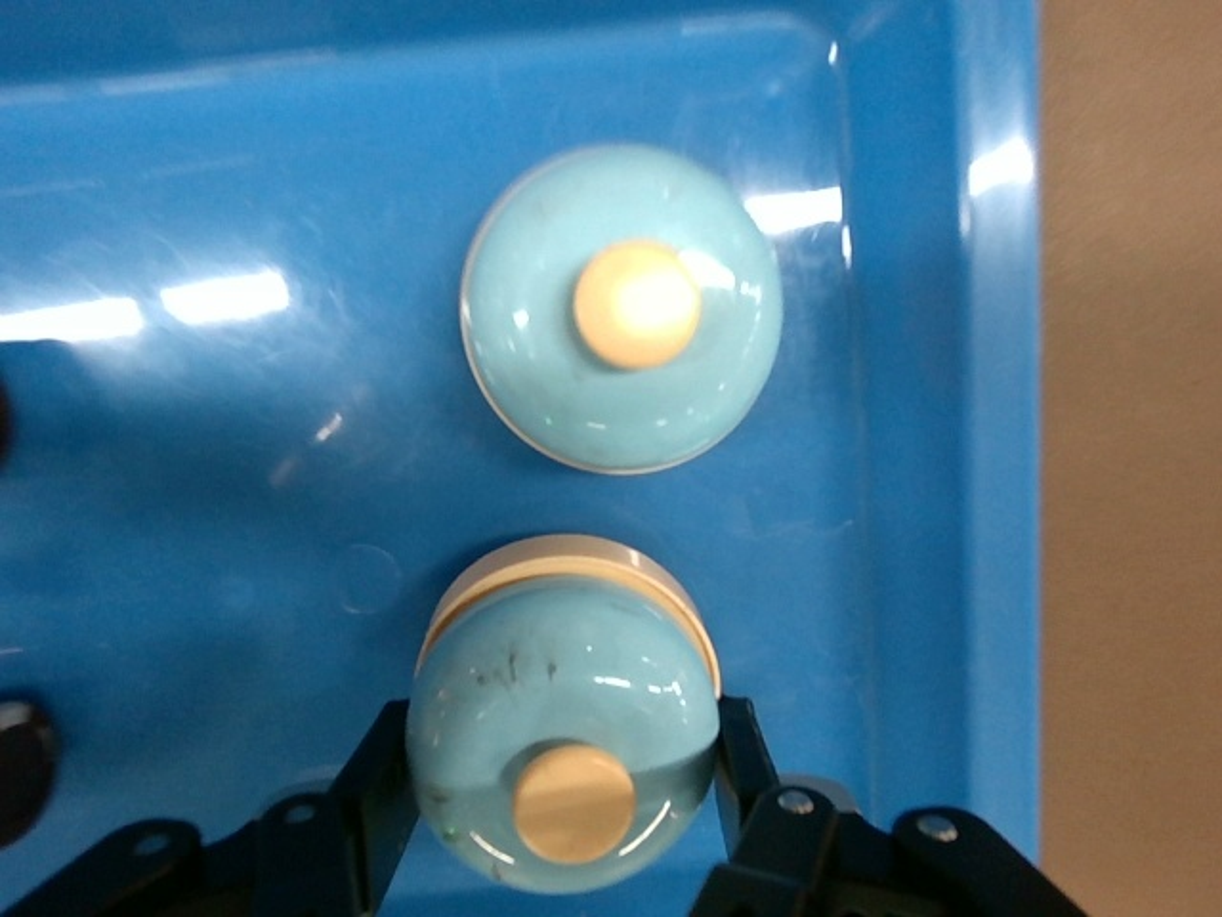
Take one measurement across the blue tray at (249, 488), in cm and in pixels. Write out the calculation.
True size ~ 20.9 cm
Edges: (12, 451), (1035, 451)
Size in pixels = 1035 - 12 = 1023 px
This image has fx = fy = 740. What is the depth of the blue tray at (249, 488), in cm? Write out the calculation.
Distance from the camera = focal length * true size / size in pixels = 740 * 20.9 / 1023 = 15.1 cm
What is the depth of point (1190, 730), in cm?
18.5
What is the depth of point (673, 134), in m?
0.151
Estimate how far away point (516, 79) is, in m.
0.148
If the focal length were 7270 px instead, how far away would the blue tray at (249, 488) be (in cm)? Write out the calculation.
Distance from the camera = focal length * true size / size in pixels = 7270 * 20.9 / 1023 = 148.5 cm
